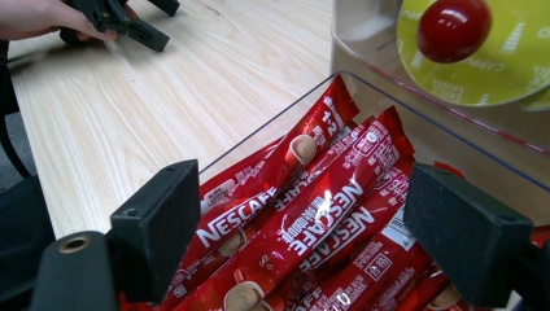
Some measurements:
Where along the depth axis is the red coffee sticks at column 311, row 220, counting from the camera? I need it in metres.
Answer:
0.114
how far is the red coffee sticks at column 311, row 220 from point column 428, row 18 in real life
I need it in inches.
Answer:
3.1
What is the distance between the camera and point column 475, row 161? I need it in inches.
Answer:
4.8
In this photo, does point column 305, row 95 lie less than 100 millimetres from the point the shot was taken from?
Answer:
No.
